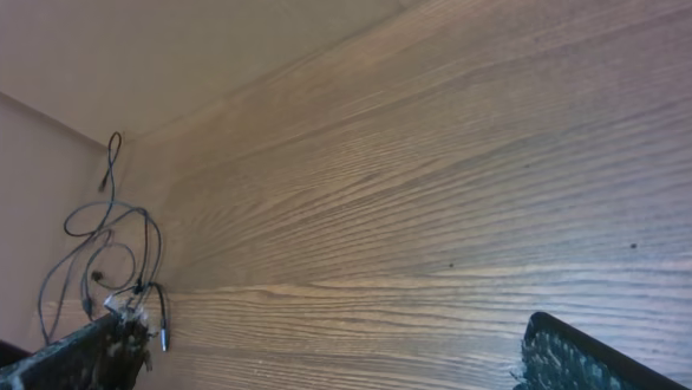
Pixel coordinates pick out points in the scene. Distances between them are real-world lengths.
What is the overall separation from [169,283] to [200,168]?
20.2 centimetres

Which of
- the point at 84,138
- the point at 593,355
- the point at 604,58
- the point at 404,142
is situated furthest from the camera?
the point at 84,138

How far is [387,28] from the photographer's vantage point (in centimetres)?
53.5

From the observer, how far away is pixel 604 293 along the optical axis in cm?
27.3

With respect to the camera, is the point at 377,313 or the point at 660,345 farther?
the point at 377,313

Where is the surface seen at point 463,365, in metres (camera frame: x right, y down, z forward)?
(0.093, 0.135, 0.305)

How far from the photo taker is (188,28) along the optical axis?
1.955ft

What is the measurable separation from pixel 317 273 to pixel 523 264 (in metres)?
0.211

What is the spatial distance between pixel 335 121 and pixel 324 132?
2.2 centimetres

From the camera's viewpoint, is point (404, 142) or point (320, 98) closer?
point (404, 142)

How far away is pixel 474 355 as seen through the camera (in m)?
0.303

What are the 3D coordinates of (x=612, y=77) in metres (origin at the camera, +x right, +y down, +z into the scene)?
(0.231, -0.102, 0.332)

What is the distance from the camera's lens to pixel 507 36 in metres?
0.414

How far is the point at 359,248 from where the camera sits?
407 millimetres

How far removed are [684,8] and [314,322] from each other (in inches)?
17.13

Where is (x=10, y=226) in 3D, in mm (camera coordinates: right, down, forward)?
(-728, 68, 810)

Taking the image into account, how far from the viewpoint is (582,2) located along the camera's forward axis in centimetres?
37.9

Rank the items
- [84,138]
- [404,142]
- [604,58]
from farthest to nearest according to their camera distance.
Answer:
[84,138] → [404,142] → [604,58]

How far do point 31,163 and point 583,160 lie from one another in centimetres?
107.2

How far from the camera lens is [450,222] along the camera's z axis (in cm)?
36.1

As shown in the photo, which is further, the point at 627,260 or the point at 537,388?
the point at 627,260

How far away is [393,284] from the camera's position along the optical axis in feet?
1.206

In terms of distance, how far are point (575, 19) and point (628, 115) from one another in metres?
0.125
